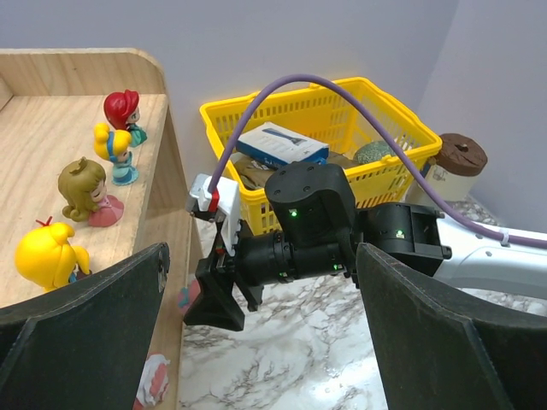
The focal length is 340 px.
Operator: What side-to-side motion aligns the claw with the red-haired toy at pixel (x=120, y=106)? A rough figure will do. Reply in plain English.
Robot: The arm's lateral step to align the jaws with the red-haired toy at pixel (x=120, y=106) is 6 inches left.
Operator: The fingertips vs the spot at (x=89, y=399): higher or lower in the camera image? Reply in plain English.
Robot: In the camera image, the fingertips appear higher than the spot at (x=89, y=399).
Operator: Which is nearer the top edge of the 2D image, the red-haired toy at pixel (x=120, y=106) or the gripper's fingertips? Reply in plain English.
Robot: The red-haired toy at pixel (x=120, y=106) is closer to the top edge than the gripper's fingertips.
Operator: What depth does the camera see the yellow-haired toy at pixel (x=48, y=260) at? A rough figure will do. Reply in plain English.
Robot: The picture puts the yellow-haired toy at pixel (x=48, y=260) at a depth of 8 inches.
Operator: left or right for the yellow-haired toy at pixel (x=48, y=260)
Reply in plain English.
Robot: Aligning the TCP with the yellow-haired toy at pixel (x=48, y=260) requires a shift to the left.
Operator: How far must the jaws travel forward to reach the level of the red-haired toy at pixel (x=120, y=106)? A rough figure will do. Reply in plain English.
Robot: Along the tool axis, the red-haired toy at pixel (x=120, y=106) sits beyond the tool tip by 8 inches.
